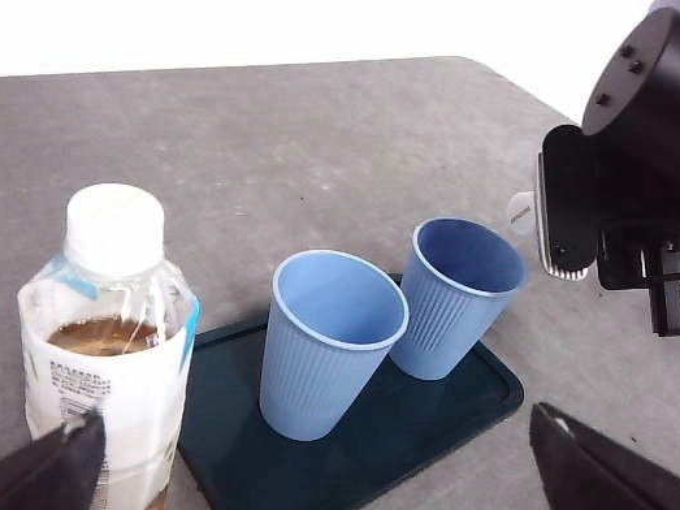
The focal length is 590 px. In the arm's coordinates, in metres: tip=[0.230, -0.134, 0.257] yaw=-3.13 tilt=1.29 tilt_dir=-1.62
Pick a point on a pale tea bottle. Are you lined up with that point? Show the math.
Pale tea bottle: pixel (108, 374)
Where the gripper would land if it went straight down: below the image
Error right in the image: about -0.062 m
Error up in the image: about 0.064 m
Image right, in the arm's axes = (cos(yaw), sin(yaw)) = (cos(-3.13), sin(-3.13)) = (-1.000, -0.012)
Image up, in the arm's axes = (-sin(yaw), cos(yaw)) = (0.012, -1.000)
Move = error right * image right + error up * image up = -0.062 * (-1.000, -0.012) + 0.064 * (0.012, -1.000) = (0.063, -0.063) m
Target = tip + move = (0.230, -0.134) + (0.063, -0.063) = (0.293, -0.197) m
Distance to move = sqrt(0.063^2 + (-0.063)^2) = 0.089 m
Lined up (within 0.02 m)? 0.089 >= 0.02, so no
